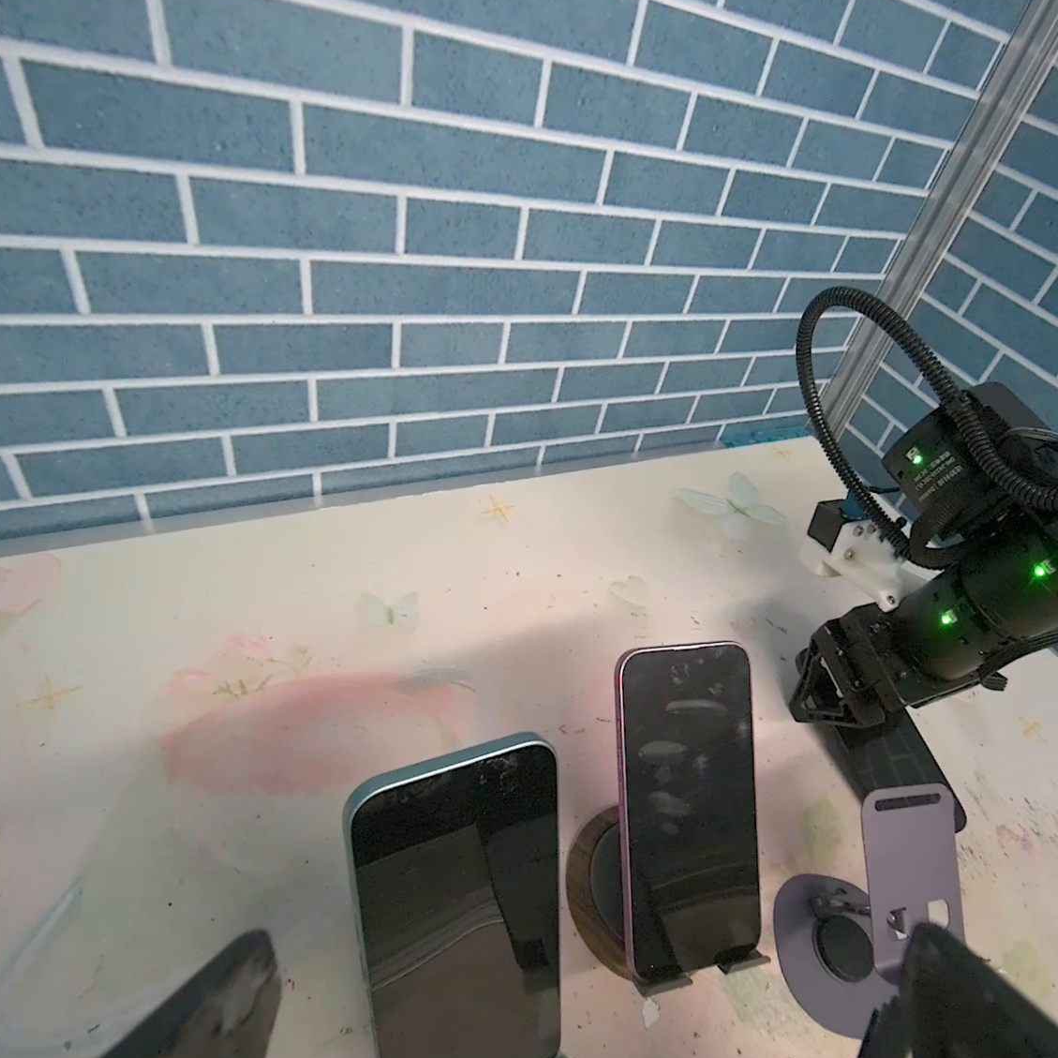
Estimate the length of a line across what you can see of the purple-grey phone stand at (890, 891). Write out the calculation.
Real span ≈ 12.5 cm
Edge pixels: (793, 996), (953, 825)
Apparent span = sqrt((953 - 793)^2 + (996 - 825)^2) = 234 px
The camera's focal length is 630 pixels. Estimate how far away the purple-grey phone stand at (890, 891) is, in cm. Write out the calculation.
Distance = focal length * real span / apparent span = 630 * 12.5 / 234 = 33.7 cm
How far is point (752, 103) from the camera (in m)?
0.474
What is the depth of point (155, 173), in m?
0.340
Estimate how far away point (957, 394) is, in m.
0.318
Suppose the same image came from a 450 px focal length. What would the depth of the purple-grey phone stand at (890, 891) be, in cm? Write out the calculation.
Distance = focal length * real span / apparent span = 450 * 12.5 / 234 = 24.0 cm
